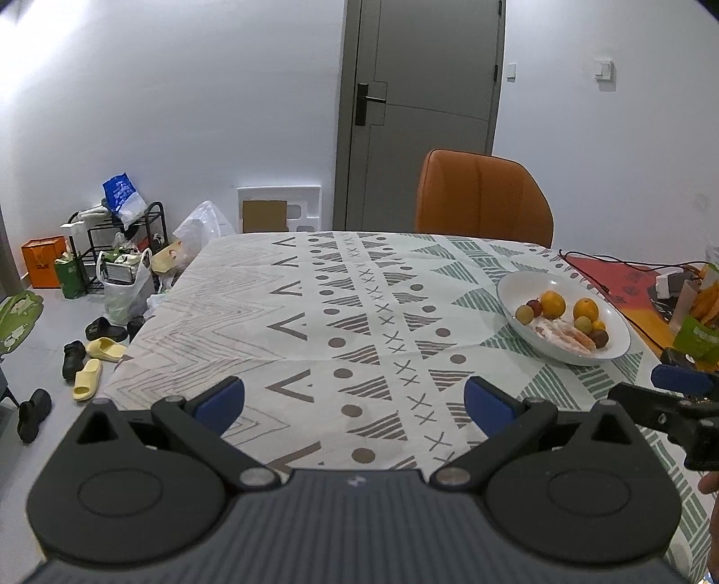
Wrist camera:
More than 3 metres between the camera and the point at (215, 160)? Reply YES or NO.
NO
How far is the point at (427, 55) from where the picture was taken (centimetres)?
138.0 centimetres
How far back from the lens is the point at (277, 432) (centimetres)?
24.7 centimetres
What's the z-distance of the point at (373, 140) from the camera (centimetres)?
160.9 centimetres
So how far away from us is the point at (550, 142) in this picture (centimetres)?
118.0 centimetres
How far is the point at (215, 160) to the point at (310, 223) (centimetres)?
63.4 centimetres
